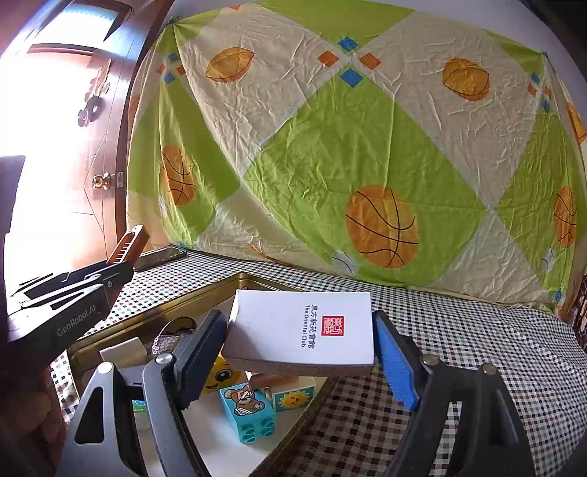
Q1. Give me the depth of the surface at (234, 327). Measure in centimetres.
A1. Approximately 10.8 centimetres

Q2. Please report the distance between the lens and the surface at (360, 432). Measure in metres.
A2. Approximately 0.145 metres

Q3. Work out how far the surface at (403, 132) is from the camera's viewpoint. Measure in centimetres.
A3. Approximately 35.2 centimetres

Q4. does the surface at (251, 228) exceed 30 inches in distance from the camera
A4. No

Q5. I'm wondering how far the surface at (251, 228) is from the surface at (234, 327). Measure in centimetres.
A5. Approximately 42.2 centimetres

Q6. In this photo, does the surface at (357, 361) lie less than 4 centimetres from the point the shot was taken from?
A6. No

